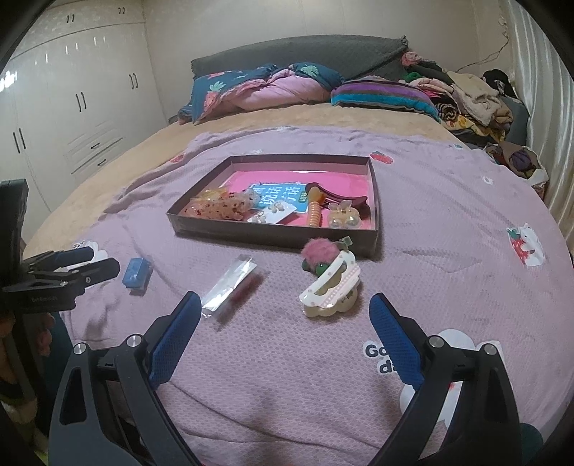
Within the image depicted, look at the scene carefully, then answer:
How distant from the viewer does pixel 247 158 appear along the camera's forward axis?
1.508 ft

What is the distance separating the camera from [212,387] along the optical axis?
0.511 ft

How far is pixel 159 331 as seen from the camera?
7.4 cm

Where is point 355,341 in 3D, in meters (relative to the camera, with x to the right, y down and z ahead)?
(0.064, 0.096, 0.177)

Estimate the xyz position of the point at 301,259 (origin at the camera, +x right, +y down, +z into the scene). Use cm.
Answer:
(2.0, 2.8, 25.8)

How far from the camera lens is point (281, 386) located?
156mm

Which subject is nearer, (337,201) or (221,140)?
(337,201)

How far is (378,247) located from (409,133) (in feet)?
1.987

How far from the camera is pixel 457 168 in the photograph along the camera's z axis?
0.387 meters

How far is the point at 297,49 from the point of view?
149.0 centimetres

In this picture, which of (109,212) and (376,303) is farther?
(109,212)

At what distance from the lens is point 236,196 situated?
32.5 centimetres

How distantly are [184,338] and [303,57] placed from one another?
2217 mm

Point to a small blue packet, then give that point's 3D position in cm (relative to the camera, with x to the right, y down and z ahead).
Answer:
(135,272), at (-20.1, 5.0, 24.4)

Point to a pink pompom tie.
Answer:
[319, 253]

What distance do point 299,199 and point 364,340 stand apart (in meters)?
0.240

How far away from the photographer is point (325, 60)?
149.5 cm

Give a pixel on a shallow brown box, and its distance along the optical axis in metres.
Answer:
[273, 235], 0.265 metres

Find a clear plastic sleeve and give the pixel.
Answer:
[230,285]

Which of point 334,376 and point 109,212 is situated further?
point 109,212

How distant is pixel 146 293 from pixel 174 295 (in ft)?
0.163
